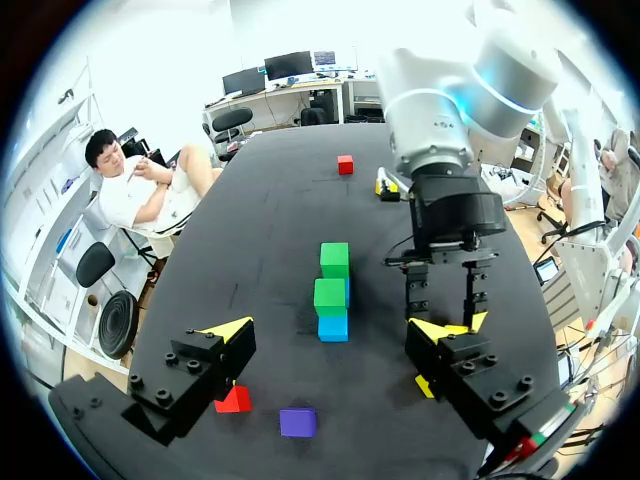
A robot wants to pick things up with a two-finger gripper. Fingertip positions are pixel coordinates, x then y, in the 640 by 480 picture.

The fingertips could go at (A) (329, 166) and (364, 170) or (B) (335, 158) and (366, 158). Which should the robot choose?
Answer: A

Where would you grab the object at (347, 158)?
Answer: [[334, 169], [357, 168]]

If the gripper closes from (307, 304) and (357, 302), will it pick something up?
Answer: Yes

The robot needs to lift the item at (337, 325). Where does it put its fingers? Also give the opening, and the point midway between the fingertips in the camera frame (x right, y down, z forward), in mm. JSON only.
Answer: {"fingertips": [[308, 314], [356, 312]], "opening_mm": 51, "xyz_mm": [3, 74, 219]}

